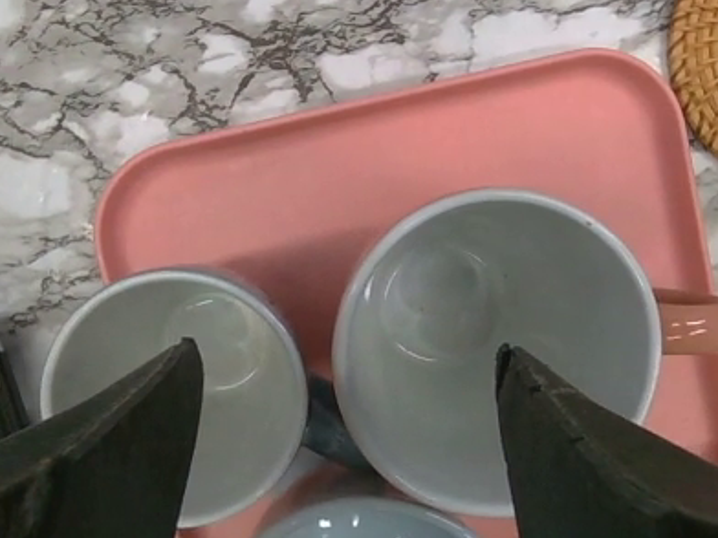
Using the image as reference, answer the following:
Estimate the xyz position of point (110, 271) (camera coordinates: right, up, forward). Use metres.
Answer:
(-0.090, -0.001, 0.263)

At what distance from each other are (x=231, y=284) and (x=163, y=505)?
0.239ft

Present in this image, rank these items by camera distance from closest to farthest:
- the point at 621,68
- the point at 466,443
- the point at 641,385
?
the point at 641,385 → the point at 466,443 → the point at 621,68

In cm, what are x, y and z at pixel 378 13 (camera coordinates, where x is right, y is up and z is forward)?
(0.7, 9.6, 26.9)

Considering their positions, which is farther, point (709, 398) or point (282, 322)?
point (709, 398)

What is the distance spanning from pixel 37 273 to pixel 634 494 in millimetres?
251

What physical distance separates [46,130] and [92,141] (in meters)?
0.017

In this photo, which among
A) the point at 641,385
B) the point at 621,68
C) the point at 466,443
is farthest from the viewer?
the point at 621,68

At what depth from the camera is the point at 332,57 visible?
0.270 metres

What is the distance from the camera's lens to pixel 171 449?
127mm

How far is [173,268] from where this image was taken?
18.5cm

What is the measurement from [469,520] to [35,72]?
237 mm

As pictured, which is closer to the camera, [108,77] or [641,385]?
[641,385]

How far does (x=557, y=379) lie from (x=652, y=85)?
0.181m

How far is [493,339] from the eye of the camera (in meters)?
0.266

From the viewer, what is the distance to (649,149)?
0.272 metres

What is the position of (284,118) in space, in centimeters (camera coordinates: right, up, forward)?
(-2.6, 5.4, 25.7)

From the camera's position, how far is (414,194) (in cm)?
27.2

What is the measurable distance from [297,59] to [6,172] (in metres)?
0.117

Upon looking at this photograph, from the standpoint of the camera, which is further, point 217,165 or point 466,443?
point 217,165

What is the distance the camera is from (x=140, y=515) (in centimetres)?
11.1

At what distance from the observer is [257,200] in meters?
0.270

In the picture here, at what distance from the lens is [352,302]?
0.171 meters
